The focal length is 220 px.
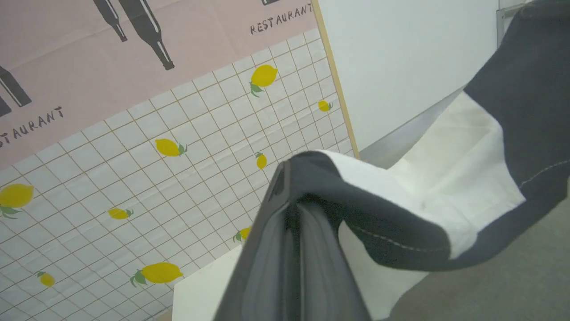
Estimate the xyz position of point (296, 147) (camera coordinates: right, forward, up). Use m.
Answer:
(0.039, 0.625, 0.015)

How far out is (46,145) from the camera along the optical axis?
413 millimetres

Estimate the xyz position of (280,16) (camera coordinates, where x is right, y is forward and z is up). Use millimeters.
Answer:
(-5, 510, 322)

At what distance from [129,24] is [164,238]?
499 mm

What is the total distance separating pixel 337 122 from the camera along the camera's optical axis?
0.650 meters

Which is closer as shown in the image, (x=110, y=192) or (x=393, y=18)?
(x=110, y=192)

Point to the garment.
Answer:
[453, 178]

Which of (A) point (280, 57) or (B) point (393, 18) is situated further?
(B) point (393, 18)

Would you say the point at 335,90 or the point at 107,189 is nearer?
the point at 107,189

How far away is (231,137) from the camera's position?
21.66 inches

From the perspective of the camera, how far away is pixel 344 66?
798mm

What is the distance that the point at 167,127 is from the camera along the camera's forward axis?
1.606ft

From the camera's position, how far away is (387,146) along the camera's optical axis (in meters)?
1.007

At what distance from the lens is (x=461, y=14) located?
0.935 m

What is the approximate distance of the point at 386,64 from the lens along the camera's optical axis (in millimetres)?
865

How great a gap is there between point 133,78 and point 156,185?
24.5 centimetres

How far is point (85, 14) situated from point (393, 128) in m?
1.070

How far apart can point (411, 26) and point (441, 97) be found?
1.304ft
